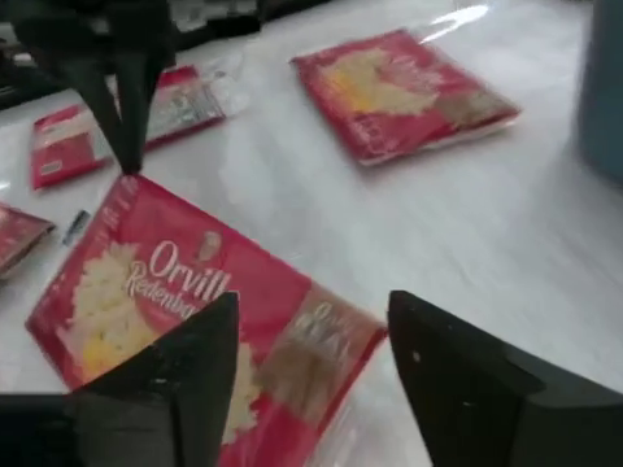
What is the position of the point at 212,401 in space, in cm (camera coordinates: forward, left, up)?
(7.6, 1.8, -3.1)

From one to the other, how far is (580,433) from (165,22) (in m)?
0.222

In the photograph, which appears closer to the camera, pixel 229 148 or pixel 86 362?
pixel 86 362

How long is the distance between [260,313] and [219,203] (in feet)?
0.404

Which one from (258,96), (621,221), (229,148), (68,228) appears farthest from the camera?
(258,96)

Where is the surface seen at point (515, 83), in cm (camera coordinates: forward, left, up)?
(30.6, -14.1, 10.4)

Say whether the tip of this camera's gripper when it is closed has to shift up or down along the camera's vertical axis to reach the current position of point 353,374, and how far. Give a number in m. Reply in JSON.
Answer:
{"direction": "down", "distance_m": 0.027}

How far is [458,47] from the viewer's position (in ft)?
1.157

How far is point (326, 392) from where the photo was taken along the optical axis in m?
0.140

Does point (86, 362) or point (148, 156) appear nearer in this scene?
point (86, 362)

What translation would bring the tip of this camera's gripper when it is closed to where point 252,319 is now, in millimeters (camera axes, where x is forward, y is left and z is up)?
(44, 22, -13)

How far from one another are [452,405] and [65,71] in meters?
0.211

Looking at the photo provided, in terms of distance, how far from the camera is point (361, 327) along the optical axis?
5.60 inches

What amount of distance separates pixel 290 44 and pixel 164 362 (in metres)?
0.394

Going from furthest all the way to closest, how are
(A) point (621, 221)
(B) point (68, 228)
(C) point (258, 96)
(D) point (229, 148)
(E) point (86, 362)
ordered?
(C) point (258, 96)
(D) point (229, 148)
(B) point (68, 228)
(A) point (621, 221)
(E) point (86, 362)

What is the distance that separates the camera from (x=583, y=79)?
8.78 inches

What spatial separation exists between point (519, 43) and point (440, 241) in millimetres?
219

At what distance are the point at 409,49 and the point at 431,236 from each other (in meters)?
0.187

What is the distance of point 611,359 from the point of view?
170 millimetres

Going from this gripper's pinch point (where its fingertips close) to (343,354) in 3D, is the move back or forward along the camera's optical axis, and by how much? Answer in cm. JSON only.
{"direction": "forward", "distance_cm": 3.2}

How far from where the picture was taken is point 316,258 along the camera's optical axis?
0.725ft

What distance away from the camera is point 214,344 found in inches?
3.01

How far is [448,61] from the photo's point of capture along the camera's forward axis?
31.7 centimetres

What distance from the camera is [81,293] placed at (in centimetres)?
18.9

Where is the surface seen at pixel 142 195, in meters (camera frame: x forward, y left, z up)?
(0.195, 0.081, 0.018)

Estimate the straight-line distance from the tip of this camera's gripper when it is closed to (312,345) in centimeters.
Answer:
4.0
